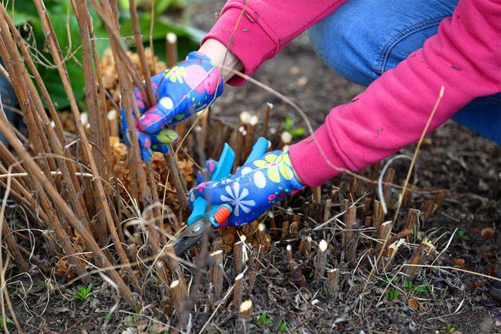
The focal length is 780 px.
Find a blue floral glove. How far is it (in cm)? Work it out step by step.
Position in the image: (175, 102)
Edge pixels: (129, 145), (211, 61)
Apparent size = √((211 − 129)² + (145 − 61)²) = 117 px
Physical size ≈ 14.4 cm
Depth = focal length × physical size / apparent size = 780 × 14.4 / 117 = 96.0 cm
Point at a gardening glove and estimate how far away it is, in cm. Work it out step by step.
Position in the image: (250, 187)
Edge pixels: (190, 204), (295, 173)
Apparent size = √((295 − 190)² + (204 − 173)²) = 109 px
Physical size ≈ 14.4 cm
Depth = focal length × physical size / apparent size = 780 × 14.4 / 109 = 103.0 cm
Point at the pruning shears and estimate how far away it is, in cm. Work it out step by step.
Position in the image: (214, 211)
Edge pixels: (179, 254), (261, 137)
Apparent size = √((261 − 179)² + (254 − 137)²) = 143 px
Physical size ≈ 18.8 cm
Depth = focal length × physical size / apparent size = 780 × 18.8 / 143 = 102.5 cm
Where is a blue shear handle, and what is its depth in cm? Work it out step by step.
Position in the image: (222, 174)
Edge pixels: (189, 224), (259, 137)
Apparent size = √((259 − 189)² + (224 − 137)²) = 112 px
Physical size ≈ 15.4 cm
Depth = focal length × physical size / apparent size = 780 × 15.4 / 112 = 107.2 cm
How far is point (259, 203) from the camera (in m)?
1.032
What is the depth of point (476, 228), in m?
1.232
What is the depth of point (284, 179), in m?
1.034
